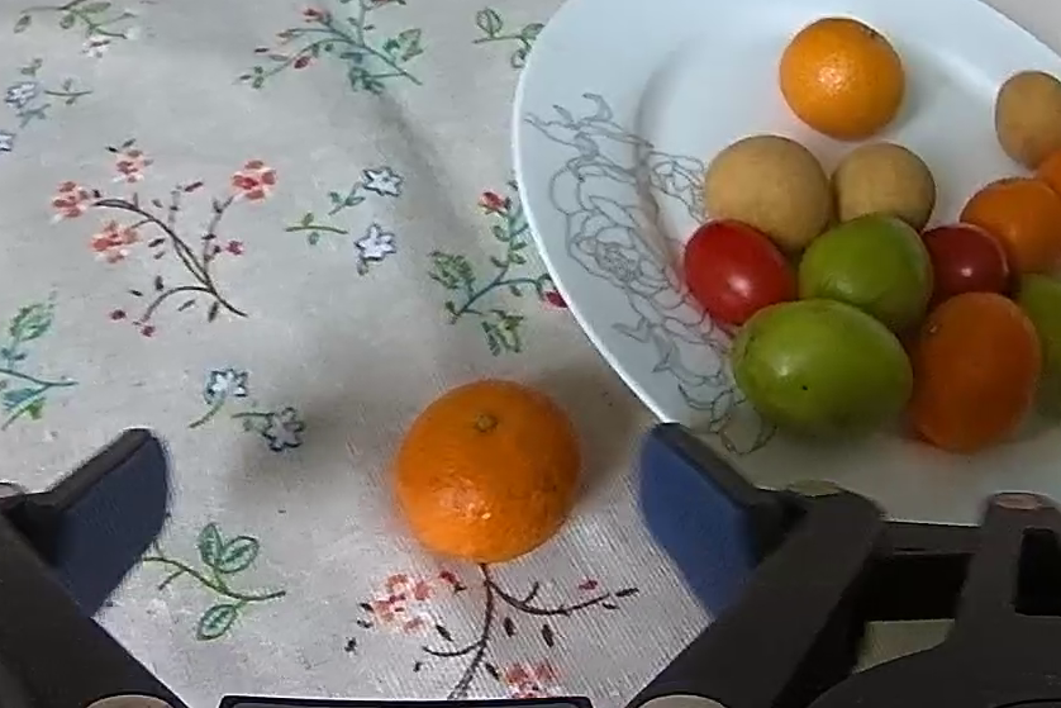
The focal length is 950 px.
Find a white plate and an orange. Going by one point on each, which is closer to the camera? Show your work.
White plate: at (656, 63), depth ≈ 24.8 cm
Orange: at (486, 469), depth ≈ 15.8 cm
Compare the depths: 15.8 < 24.8
Answer: orange
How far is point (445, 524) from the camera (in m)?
0.158
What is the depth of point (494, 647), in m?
0.158
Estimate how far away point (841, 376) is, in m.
0.158
